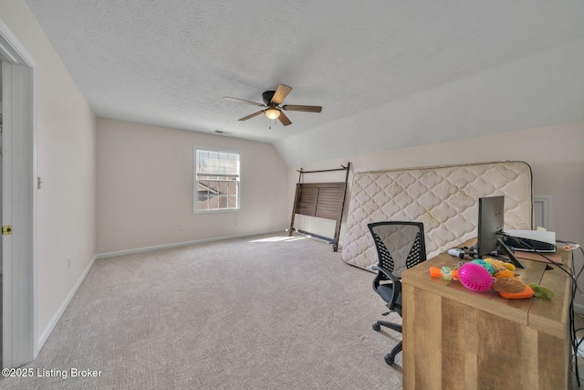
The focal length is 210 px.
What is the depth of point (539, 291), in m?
0.911
